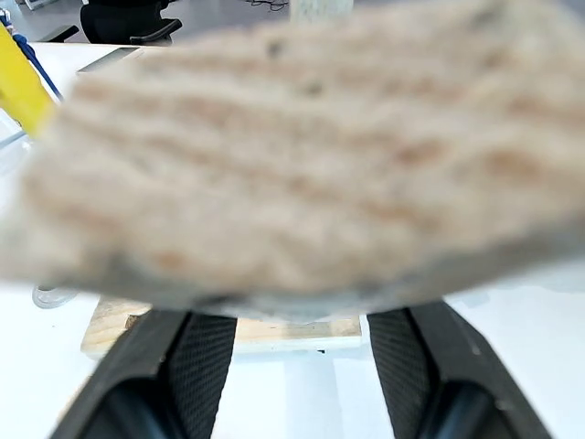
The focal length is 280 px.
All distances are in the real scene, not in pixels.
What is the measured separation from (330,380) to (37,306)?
0.293 meters

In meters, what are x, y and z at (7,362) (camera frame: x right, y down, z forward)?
(-0.261, 0.111, 0.243)

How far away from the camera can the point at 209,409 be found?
7.3 cm

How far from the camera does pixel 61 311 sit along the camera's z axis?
0.269 m

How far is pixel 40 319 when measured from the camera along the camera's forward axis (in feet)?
0.870

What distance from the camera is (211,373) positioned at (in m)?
0.072

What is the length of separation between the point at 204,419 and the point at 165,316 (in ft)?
0.096

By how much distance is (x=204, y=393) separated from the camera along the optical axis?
6.9 cm

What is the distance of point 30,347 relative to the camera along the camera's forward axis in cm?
25.0

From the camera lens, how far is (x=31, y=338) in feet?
0.836

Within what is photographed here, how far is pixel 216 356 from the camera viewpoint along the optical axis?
7.5cm

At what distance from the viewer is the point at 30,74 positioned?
1.436 ft

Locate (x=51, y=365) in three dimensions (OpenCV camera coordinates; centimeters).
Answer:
(-21.5, 11.0, 24.0)

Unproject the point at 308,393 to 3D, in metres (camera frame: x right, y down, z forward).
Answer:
(0.008, 0.121, 0.217)

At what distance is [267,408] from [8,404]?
21.8 cm
